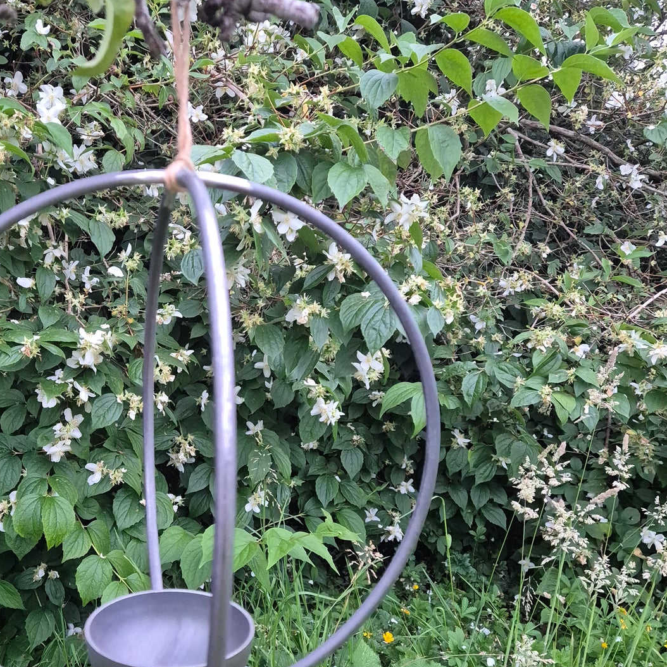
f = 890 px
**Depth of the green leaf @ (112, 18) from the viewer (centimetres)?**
The depth is 45.8 centimeters.

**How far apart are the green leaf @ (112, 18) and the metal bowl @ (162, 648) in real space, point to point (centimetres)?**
They're about 44.5 centimeters apart.

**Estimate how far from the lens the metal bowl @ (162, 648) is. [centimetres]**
About 67.3 centimeters from the camera.

